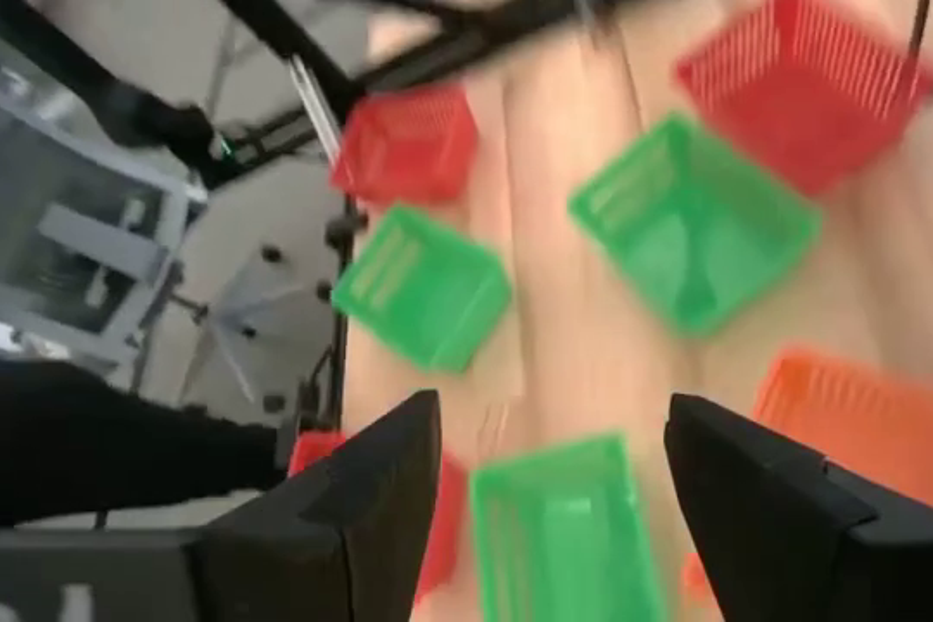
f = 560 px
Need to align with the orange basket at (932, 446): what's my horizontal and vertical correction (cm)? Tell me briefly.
23.8cm to the right and 12.9cm down in the gripper frame.

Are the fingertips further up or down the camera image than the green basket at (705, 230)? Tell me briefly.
The fingertips are further down in the camera image.

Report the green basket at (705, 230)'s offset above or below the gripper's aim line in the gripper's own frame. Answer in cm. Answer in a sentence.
The gripper's vertical error to the green basket at (705, 230), expressed in its own frame, is 3.7cm down.

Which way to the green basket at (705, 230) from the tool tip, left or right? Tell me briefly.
Right!

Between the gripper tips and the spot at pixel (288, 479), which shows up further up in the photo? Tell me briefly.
In the photo, the gripper tips appear further up.

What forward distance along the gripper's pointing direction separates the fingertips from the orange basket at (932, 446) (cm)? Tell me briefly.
Estimated 18.0cm.

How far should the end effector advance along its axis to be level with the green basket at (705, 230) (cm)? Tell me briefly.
Roughly 34.5cm.

